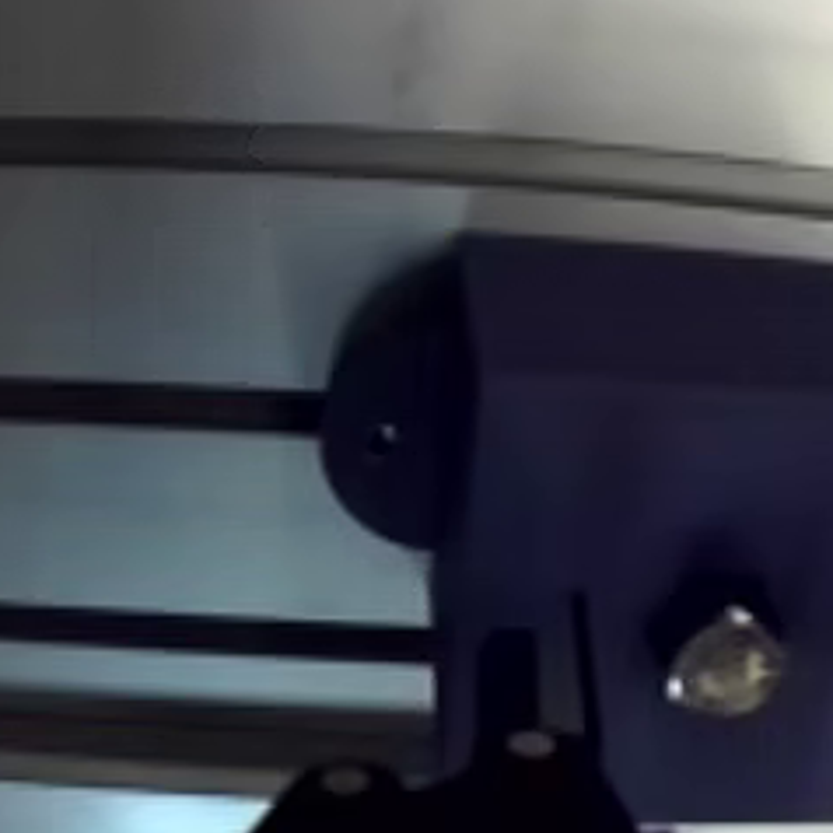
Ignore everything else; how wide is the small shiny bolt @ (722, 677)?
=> About 1.6 cm across.
